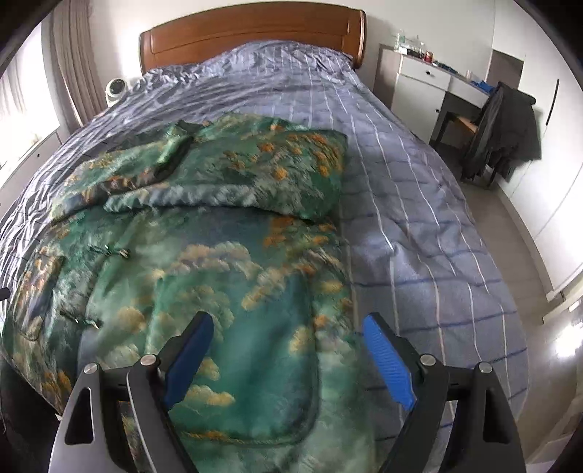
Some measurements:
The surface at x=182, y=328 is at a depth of 6.2 in.
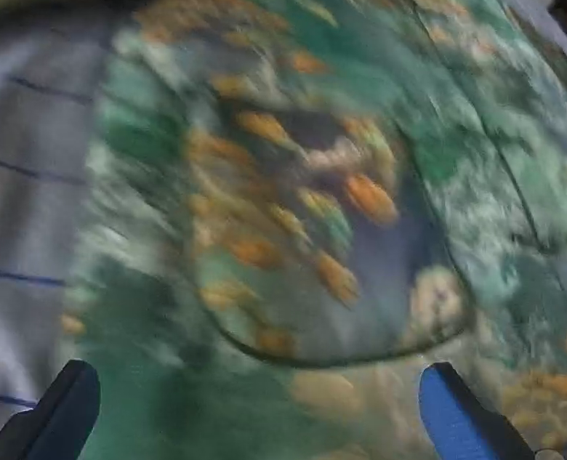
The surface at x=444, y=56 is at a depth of 14.6 in.
